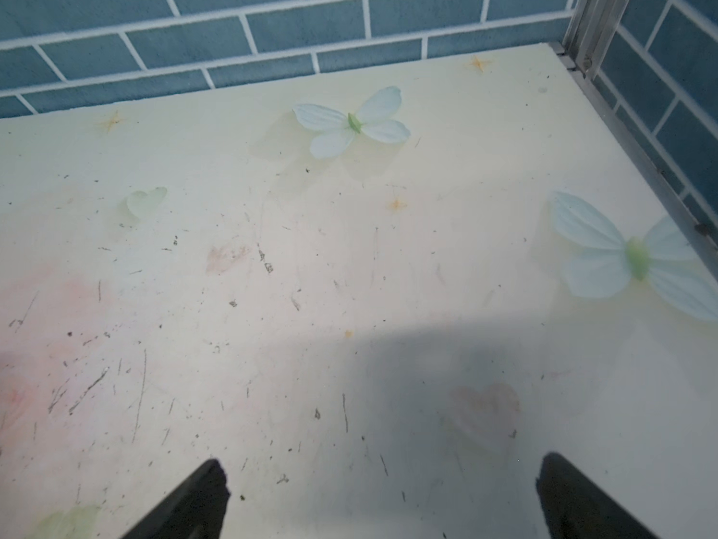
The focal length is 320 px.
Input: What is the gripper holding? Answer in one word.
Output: Nothing
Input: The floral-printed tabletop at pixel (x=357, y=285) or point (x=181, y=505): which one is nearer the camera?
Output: point (x=181, y=505)
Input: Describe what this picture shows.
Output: A worn, scratched pale surface printed with white butterfly-like or petal shapes and faint hearts sits against blue brick-patterned walls, with two dark gripper tips at the bottom edge.
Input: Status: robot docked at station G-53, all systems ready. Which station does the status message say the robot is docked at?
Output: The robot is docked at station G-53.
